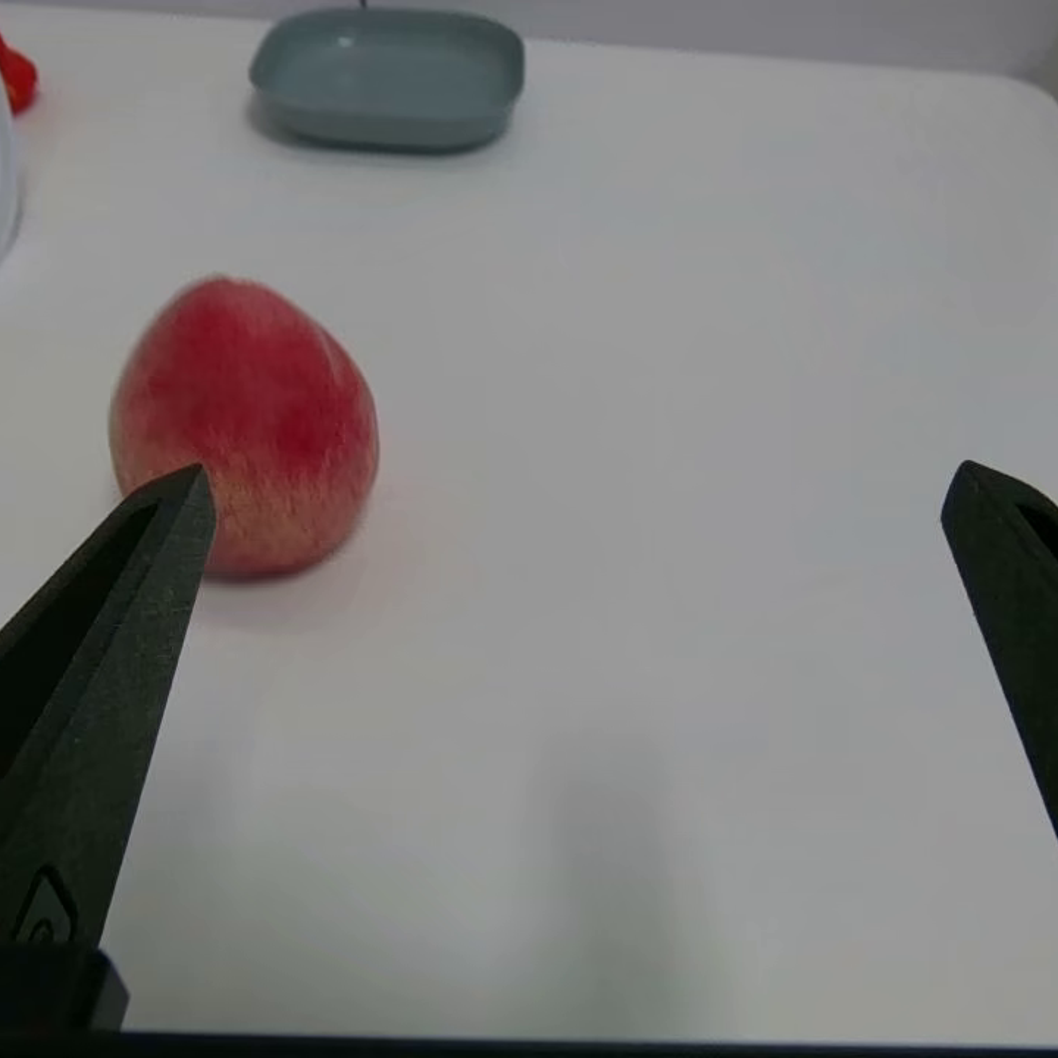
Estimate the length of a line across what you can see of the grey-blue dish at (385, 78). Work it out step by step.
Real span ≈ 13.8 cm
Edges: (250, 73), (521, 85)
Apparent span = √((521 − 250)² + (85 − 73)²) = 271 px
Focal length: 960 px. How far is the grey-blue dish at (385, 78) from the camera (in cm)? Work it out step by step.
Depth = focal length × real span ÷ apparent span = 960 × 13.8 ÷ 271 = 48.9 cm
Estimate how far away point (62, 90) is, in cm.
49.0
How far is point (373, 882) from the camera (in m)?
0.217
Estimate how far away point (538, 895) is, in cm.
21.7
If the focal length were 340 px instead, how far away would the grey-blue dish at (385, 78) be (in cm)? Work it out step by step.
Depth = focal length × real span ÷ apparent span = 340 × 13.8 ÷ 271 = 17.3 cm
